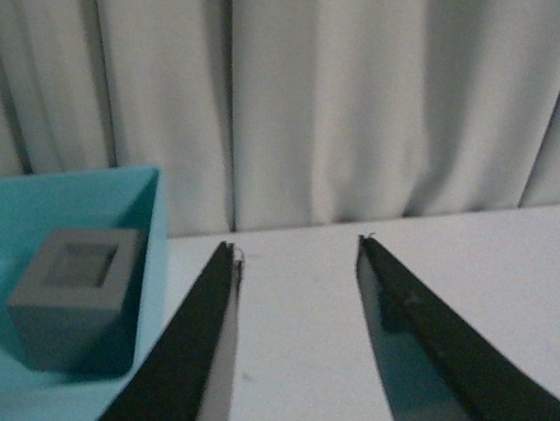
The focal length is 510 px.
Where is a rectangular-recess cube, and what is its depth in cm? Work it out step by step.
Position in the image: (73, 302)
Edges: (69, 370), (79, 230)
Size in pixels = sqrt((79 - 69)^2 + (370 - 230)^2) = 140 px
Real size ≈ 11.5 cm
Distance from the camera = focal length * real size / size in pixels = 510 * 11.5 / 140 = 41.9 cm
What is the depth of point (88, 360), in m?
0.41
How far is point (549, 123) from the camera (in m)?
0.50
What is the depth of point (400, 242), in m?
0.54
